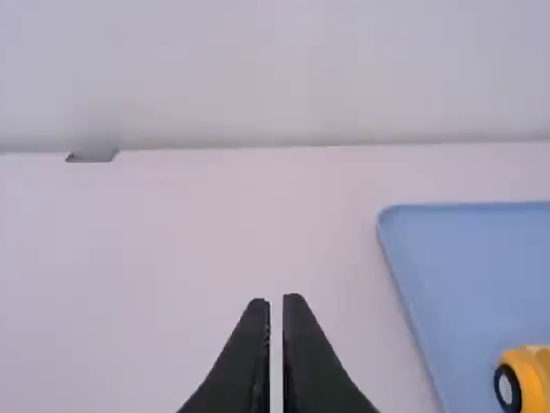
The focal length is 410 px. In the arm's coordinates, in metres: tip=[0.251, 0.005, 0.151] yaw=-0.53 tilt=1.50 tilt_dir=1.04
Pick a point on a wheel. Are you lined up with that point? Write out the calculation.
Wheel: pixel (506, 383)
Where the gripper would land, going straight down: below the picture
Offset right in the picture ≈ 0.146 m
Offset up in the picture ≈ 0.096 m
Picture right, in the arm's axes = (cos(yaw), sin(yaw)) = (cos(-0.53), sin(-0.53)) = (0.863, -0.506)
Picture up, in the arm's axes = (-sin(yaw), cos(yaw)) = (0.506, 0.863)
Move = offset right × picture right + offset up × picture up = 0.146 × (0.863, -0.506) + 0.096 × (0.506, 0.863) = (0.175, 0.009) m
Target = tip + move = (0.251, 0.005) + (0.175, 0.009) = (0.426, 0.014) m
Length of the move = √(0.175² + 0.009²) = 0.175 m
Lined up (within 0.02 m)? 0.175 ≥ 0.02, so no
